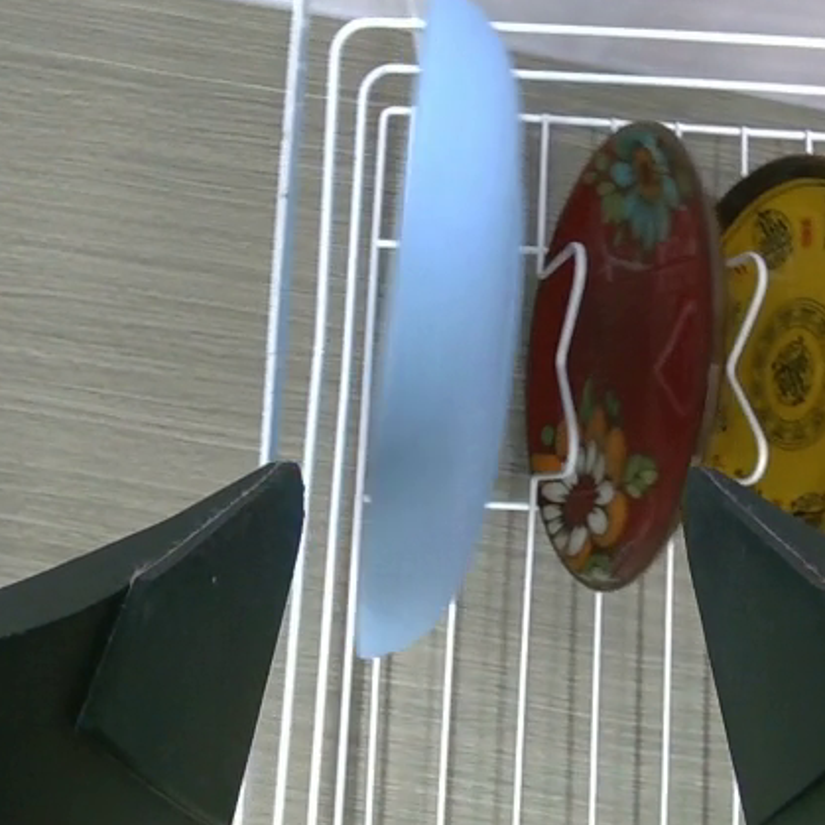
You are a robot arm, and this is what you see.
Taking the light blue plate at pixel (447, 353) as the fixed target, in which direction, right or left, must the red floral plate at pixel (648, 335) travel within the frame?

left

Judging by depth from the camera, is the light blue plate at pixel (447, 353) closer or farther than the red floral plate at pixel (648, 335)?

closer

